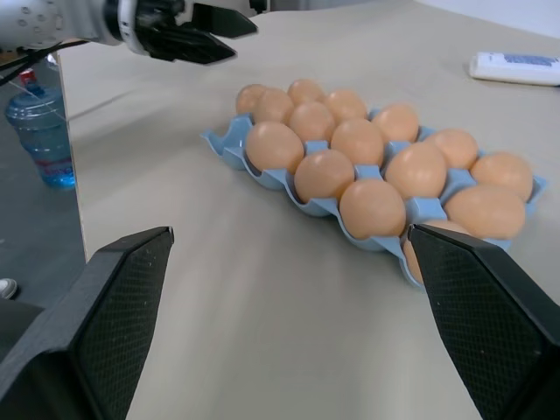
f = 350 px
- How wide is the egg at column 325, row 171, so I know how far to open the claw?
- 4cm
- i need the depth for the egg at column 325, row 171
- 25cm
